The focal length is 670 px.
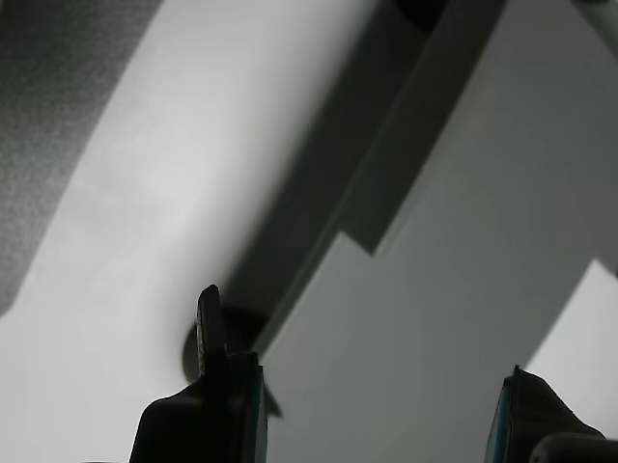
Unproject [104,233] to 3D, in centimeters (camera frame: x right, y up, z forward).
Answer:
(-8.2, 0.5, 24.3)

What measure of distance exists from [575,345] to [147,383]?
287mm

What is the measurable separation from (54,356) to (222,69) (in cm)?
13.5

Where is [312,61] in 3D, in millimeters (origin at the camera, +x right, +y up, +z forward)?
(-3, 72, 251)

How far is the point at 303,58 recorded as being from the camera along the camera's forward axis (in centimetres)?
24.9

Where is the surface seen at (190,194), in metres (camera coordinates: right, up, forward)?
(-0.050, 0.020, 0.253)

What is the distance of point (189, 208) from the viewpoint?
0.837 feet

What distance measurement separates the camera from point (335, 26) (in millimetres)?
249

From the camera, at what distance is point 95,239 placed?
242 mm

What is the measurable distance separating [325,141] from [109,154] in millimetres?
89

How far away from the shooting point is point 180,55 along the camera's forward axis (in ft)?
0.746

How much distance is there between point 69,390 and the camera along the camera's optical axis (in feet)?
0.862

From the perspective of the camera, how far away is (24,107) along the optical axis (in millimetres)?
205

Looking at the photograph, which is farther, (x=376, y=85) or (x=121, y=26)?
(x=376, y=85)

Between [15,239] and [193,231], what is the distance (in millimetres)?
73

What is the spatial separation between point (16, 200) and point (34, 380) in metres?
0.082

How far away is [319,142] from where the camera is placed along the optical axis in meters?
0.268

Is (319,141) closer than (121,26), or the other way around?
(121,26)

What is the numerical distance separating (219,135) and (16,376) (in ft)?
0.436

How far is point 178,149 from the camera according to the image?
0.243 m
